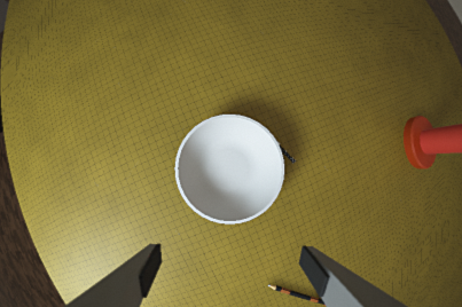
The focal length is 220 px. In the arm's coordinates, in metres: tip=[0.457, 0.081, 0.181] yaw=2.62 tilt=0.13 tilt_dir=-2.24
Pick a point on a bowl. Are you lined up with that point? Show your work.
Bowl: at (229, 168)
Where the gripper would land: (221, 210)
Error right in the image: about 0.009 m
Error up in the image: about 0.045 m
Image right, in the arm's axes = (cos(yaw), sin(yaw)) = (cos(2.62), sin(2.62)) = (-0.867, 0.498)
Image up, in the arm's axes = (-sin(yaw), cos(yaw)) = (-0.498, -0.867)
Move = error right * image right + error up * image up = 0.009 * (-0.867, 0.498) + 0.045 * (-0.498, -0.867) = (-0.030, -0.035) m
Target = tip + move = (0.457, 0.081) + (-0.030, -0.035) = (0.427, 0.046) m
Distance to move = sqrt((-0.030)^2 + (-0.035)^2) = 0.046 m
Lined up (within 0.02 m)? 0.046 >= 0.02, so no
